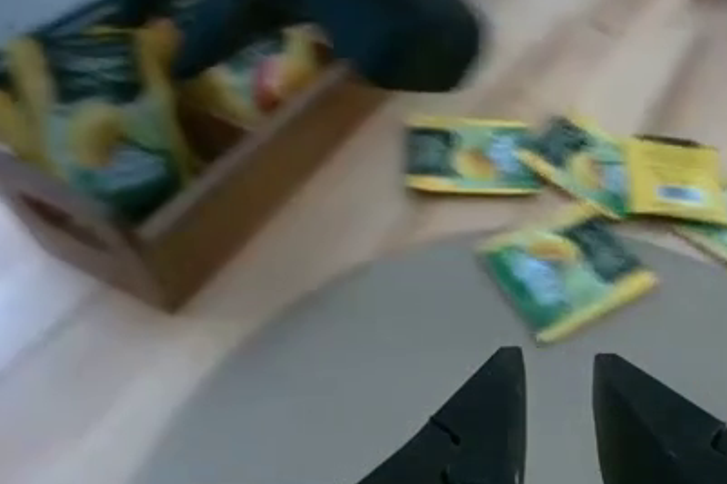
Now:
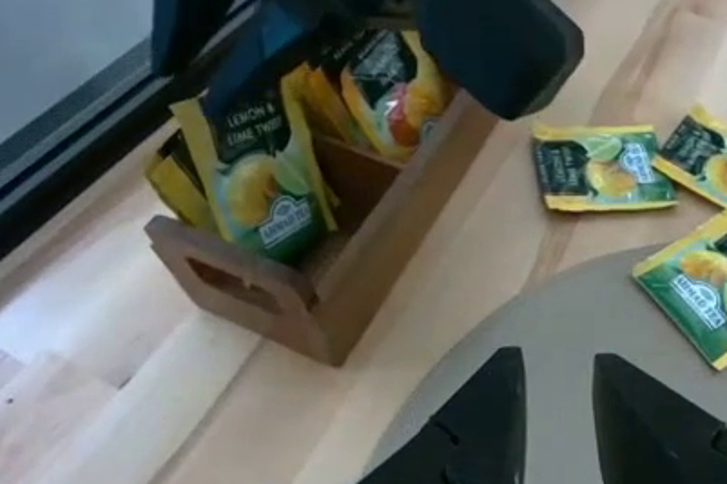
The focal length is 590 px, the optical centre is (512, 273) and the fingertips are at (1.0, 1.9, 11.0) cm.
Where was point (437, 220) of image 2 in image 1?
[296, 189]
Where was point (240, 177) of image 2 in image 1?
[80, 121]
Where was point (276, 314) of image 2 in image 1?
[105, 253]
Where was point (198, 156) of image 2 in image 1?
[32, 94]
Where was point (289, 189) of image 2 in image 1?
[138, 141]
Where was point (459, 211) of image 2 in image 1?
[321, 183]
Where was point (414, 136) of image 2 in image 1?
[274, 106]
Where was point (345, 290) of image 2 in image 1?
[178, 237]
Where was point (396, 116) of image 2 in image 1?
[259, 87]
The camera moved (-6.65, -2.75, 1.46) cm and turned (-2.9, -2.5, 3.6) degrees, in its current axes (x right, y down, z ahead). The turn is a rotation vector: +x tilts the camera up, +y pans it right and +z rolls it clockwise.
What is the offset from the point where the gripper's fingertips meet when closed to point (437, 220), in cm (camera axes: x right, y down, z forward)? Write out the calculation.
In image 1: (296, 189)
Lens distortion: small
Without the rotation = (296, 189) rotated by (2.9, 2.5, -3.6) degrees = (317, 173)
Shift in x = 317 − 437 = -120 px
Pixels from centre = 317 − 512 = -195 px
Depth = (focal length × move right − pixels from centre × move ahead) / shift = (590 × (-6.65) − (-195) × 1.46) / (-120) = (-3923.5 − (-284.7)) / (-120) = -3638.8 / (-120) = 30.3 cm
Right of the camera = (x − centre x) × depth / focal length = (437 − 512) × 30.3 / 590 = -3.9 cm
Down from the camera = (y − centre y) × depth / focal length = (220 − 273) × 30.3 / 590 = -2.7 cm
Offset = (right, down, depth) − fingertips = (-3.9, -2.7, 30.3) − (1.0, 1.9, 11.0) = (-4.9, -4.6, 19.3) cm
Between the fingers? no
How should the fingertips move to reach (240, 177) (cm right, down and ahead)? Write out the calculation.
In image 1: (80, 121)
Lens distortion: small
Without the rotation = (80, 121) rotated by (2.9, 2.5, -3.6) degrees = (104, 120)
Shift in x = 104 − 240 = -136 px
Pixels from centre = 104 − 512 = -408 px
Depth = (focal length × move right − pixels from centre × move ahead) / shift = (590 × (-6.65) − (-408) × 1.46) / (-136) = (-3923.5 − (-595.68)) / (-136) = -3327.82 / (-136) = 24.5 cm
Right of the camera = (x − centre x) × depth / focal length = (240 − 512) × 24.5 / 590 = -11.3 cm
Down from the camera = (y − centre y) × depth / focal length = (177 − 273) × 24.5 / 590 = -4.0 cm
Offset = (right, down, depth) − fingertips = (-11.3, -4.0, 24.5) − (1.0, 1.9, 11.0) = (-12.3, -5.9, 13.5) cm
Between the fingers? no
